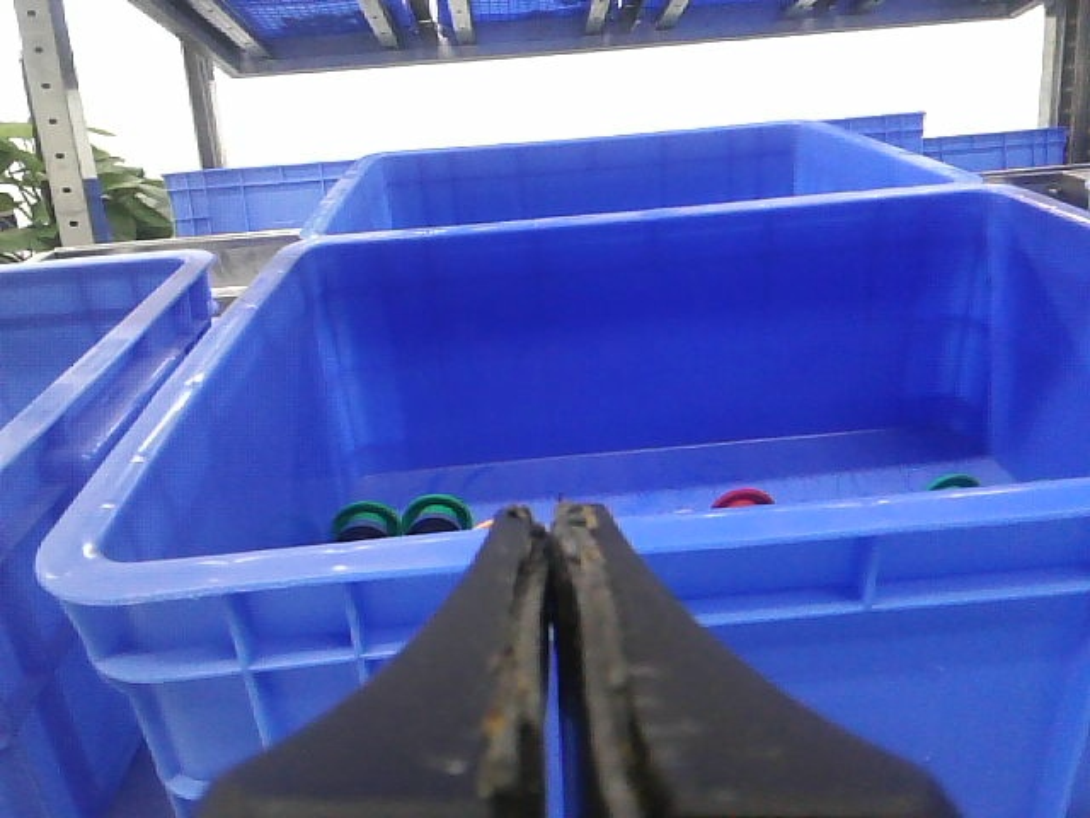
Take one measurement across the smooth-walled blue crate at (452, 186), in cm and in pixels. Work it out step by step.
Physical span ≈ 42.9 cm
Edges: (328, 196), (907, 152)
Span in pixels = √((907 − 328)² + (196 − 152)²) = 581 px
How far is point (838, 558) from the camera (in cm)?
21.7
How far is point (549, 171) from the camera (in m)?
0.772
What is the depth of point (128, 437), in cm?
27.4
